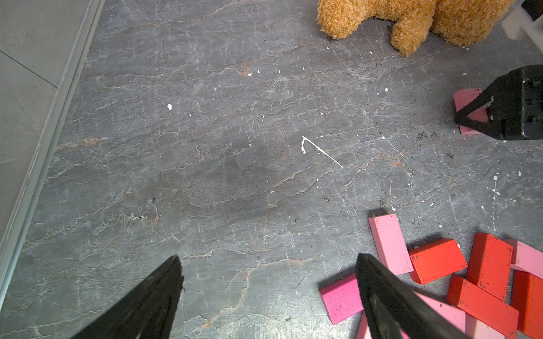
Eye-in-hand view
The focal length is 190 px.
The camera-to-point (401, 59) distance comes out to 305 mm.
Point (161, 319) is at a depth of 82 mm.
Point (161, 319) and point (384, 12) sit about 433 mm from each other.
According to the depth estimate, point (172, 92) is 285 mm from the camera.
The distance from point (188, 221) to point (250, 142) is 122 mm.
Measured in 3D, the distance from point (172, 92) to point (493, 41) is 530 mm.
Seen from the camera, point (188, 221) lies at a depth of 234 mm.
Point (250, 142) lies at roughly 263 mm from the camera.
